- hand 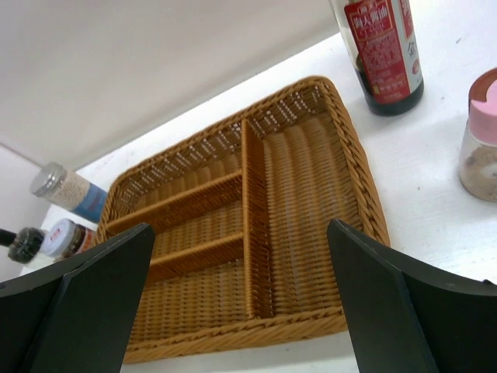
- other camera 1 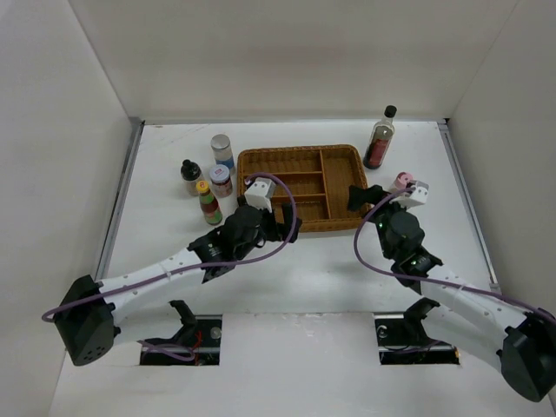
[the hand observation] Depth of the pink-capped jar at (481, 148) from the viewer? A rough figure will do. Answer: About 9 in from the camera.
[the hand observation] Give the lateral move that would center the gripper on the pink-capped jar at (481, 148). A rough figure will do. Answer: About 7 in right, I think.
